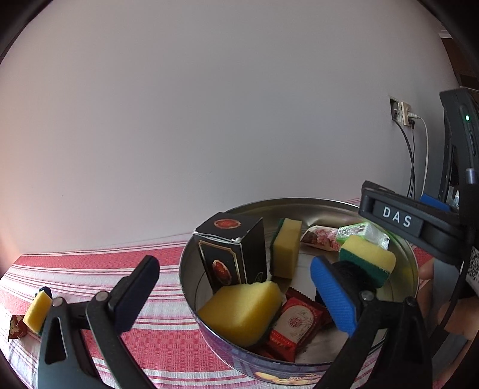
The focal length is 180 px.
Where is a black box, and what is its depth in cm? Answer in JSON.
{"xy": [230, 241], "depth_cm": 15.0}
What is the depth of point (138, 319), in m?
0.174
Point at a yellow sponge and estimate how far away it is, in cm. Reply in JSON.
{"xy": [240, 314], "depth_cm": 12.1}
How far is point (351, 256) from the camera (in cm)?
15.8
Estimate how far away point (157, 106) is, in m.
0.258
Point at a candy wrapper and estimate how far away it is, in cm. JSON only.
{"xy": [366, 230], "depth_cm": 16.4}
